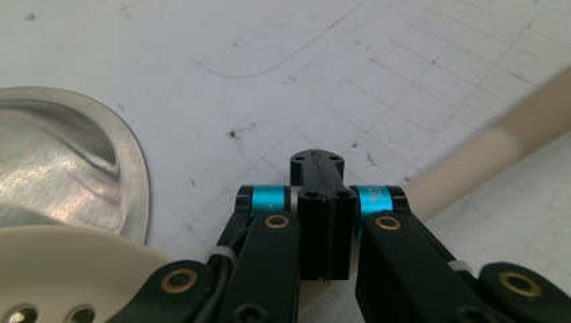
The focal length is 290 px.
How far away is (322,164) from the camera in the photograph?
0.088m

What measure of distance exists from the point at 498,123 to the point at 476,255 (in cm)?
6.3

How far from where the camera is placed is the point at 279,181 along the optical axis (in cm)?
11.6

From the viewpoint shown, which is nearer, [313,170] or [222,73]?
[313,170]

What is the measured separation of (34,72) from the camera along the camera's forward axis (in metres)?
0.150

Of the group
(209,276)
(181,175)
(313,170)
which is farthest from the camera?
(181,175)

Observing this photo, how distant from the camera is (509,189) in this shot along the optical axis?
11.3 centimetres

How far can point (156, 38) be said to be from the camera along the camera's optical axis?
16.1cm

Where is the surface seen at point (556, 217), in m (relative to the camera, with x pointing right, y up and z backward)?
(0.100, -0.021, -0.107)

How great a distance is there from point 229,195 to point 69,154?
68 mm

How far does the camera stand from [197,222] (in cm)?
10.9

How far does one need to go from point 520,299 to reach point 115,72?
0.175m

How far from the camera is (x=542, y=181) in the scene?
0.374 feet

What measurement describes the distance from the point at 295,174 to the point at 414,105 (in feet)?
0.247

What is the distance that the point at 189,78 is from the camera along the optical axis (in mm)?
145

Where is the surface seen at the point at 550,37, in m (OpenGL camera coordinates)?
(0.141, 0.066, -0.155)

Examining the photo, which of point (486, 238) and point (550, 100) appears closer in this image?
point (486, 238)

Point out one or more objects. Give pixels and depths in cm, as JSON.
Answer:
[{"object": "handle", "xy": [500, 143], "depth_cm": 12.3}]
